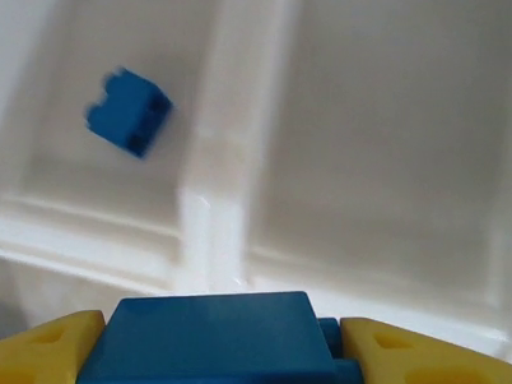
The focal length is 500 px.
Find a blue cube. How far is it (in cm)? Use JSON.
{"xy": [227, 374], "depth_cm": 7.2}
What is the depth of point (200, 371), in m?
0.07
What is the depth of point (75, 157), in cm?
25.1
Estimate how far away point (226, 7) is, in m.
0.17
